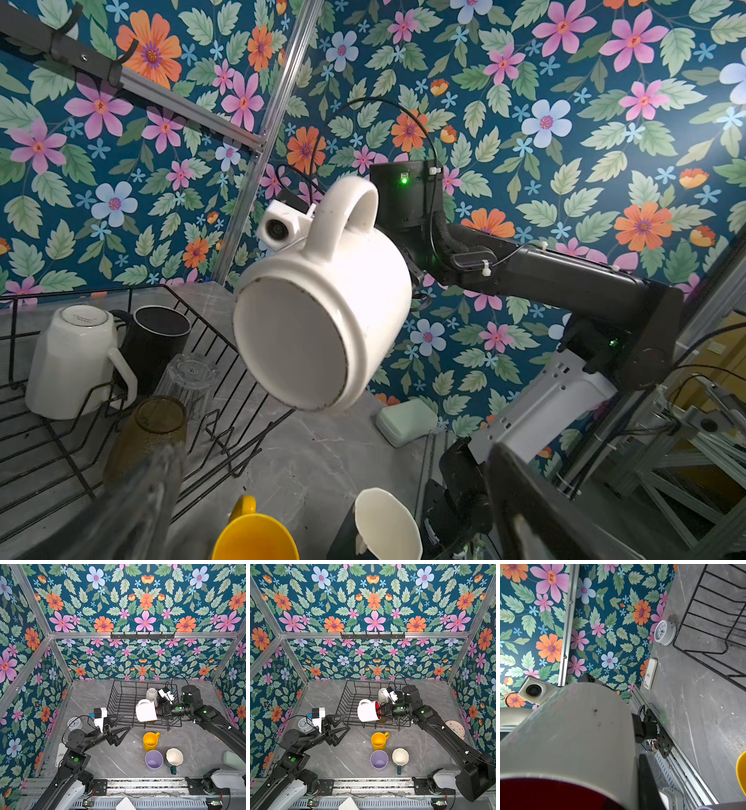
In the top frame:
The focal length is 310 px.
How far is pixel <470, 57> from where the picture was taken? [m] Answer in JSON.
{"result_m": 0.733}

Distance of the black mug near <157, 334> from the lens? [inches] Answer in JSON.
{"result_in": 15.3}

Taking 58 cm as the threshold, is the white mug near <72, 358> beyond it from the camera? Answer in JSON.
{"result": false}

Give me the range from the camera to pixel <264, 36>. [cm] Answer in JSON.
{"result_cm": 71.3}

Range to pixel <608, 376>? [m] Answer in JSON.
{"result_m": 0.423}

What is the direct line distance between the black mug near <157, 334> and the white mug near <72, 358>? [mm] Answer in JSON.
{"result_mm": 93}

